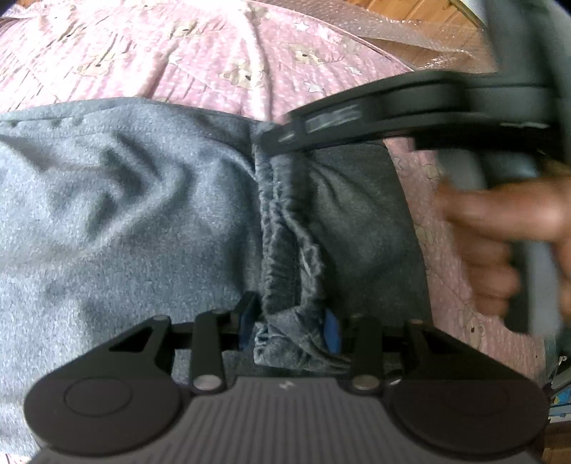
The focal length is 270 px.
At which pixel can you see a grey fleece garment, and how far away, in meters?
(125, 221), 0.142 meters

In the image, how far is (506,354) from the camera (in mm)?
259

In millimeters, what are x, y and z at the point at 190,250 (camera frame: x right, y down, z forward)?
(-59, 0, 151)

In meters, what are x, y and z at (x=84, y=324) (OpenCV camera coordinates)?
(-0.114, 0.041, 0.112)

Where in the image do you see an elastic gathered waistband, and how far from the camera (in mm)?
(285,232), 158 mm

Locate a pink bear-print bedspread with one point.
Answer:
(213, 53)

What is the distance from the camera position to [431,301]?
227 millimetres

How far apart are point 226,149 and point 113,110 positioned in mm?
109

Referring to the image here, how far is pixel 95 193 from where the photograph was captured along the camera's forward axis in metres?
0.138

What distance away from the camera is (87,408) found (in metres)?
0.041

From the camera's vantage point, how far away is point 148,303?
13.2cm

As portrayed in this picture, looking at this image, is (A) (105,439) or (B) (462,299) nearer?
(A) (105,439)

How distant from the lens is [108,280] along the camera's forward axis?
12.5cm

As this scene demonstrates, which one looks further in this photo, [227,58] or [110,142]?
[227,58]

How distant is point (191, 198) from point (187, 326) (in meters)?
0.099

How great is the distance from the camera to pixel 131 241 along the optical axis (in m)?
0.139

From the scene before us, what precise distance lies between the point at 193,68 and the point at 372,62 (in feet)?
1.019

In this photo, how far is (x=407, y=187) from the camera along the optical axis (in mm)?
266

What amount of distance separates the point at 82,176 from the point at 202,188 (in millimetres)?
90

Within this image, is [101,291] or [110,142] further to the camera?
[110,142]
